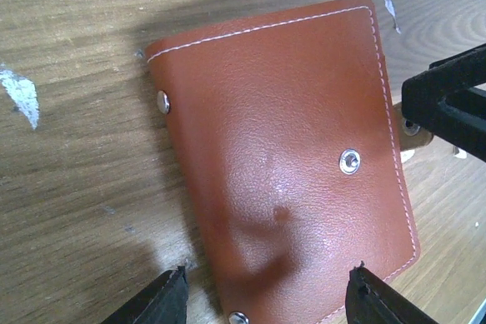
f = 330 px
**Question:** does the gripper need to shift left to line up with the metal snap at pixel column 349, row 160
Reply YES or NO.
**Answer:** NO

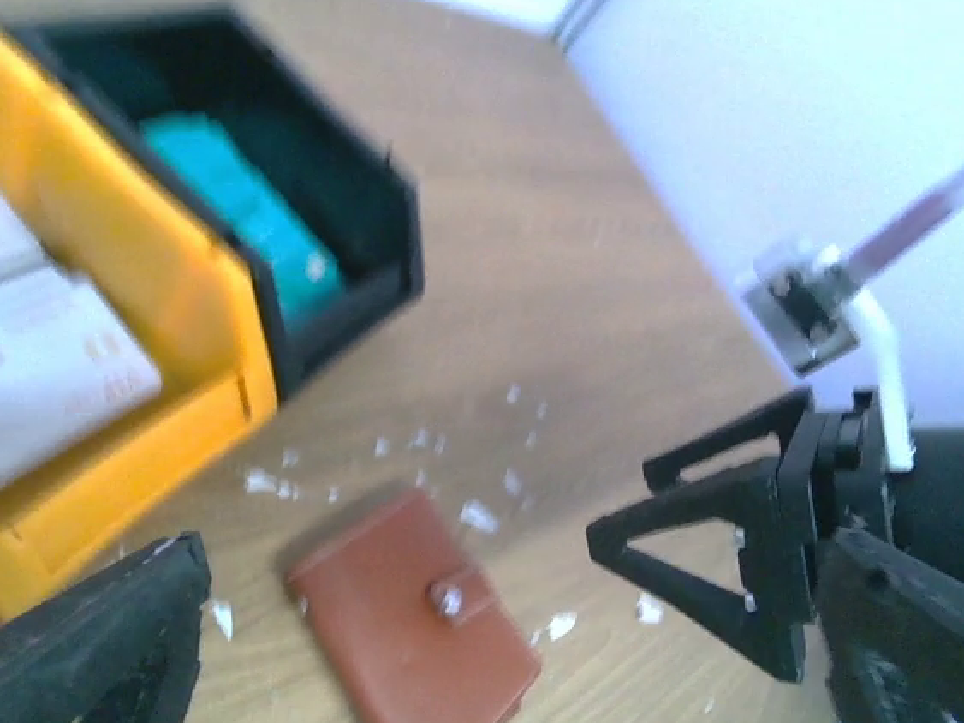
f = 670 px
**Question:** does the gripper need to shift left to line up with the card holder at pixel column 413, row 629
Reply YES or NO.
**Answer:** YES

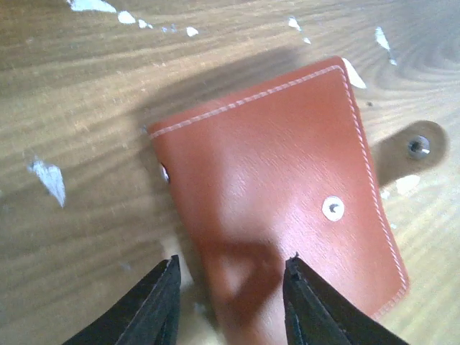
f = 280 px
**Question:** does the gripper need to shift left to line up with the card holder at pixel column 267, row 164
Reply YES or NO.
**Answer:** NO

